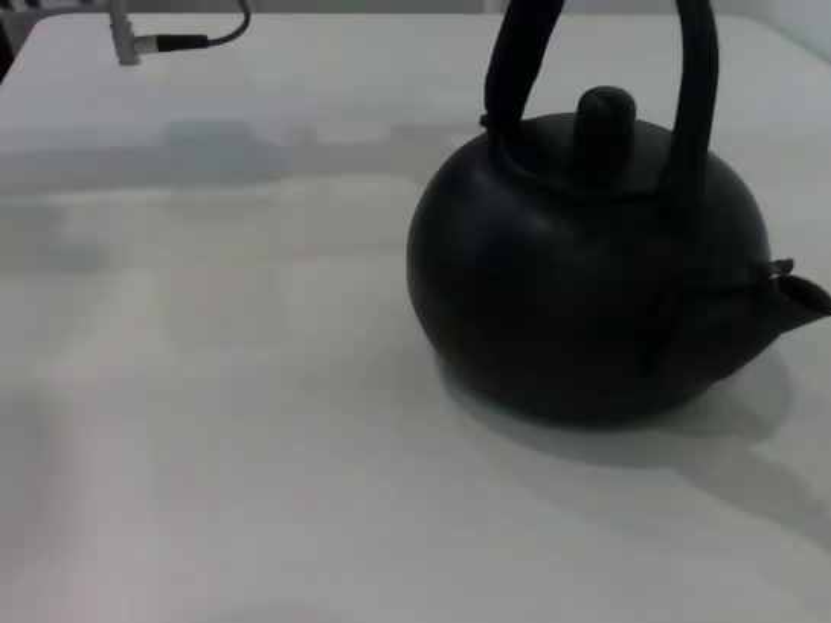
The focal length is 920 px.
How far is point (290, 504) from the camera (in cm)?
29.8
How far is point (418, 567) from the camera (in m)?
0.278
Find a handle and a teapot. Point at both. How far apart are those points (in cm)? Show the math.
Handle: at (696, 23), depth ~ 26.8 cm
Teapot: at (595, 277), depth ~ 28.8 cm
Difference across the image ~ 7.6 cm
Depth difference = 28.8 - 26.8 = 2.0 cm
Distance = sqrt(difference across the image**2 + depth difference**2) = sqrt(7.6**2 + 2.0**2) = 7.9 cm
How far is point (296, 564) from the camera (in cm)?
27.7
